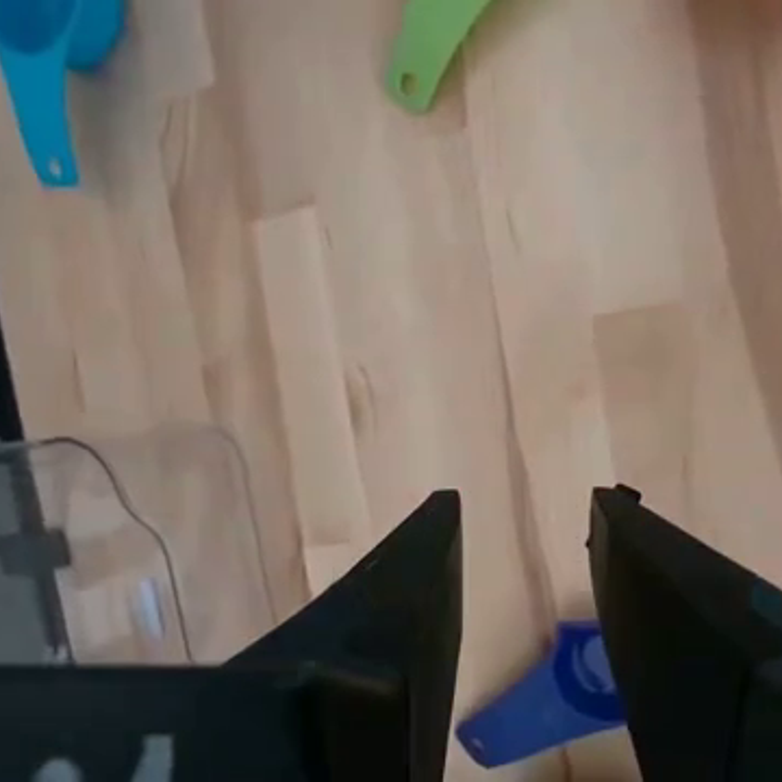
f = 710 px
If someone accidentally deleted half the image and the light blue cup @ [53, 35] vanished, which half went, right or left?
Answer: left
Sorting the image centre and the light blue cup @ [53, 35] by x ascending, which comes first, the object or the centre?
Answer: the object
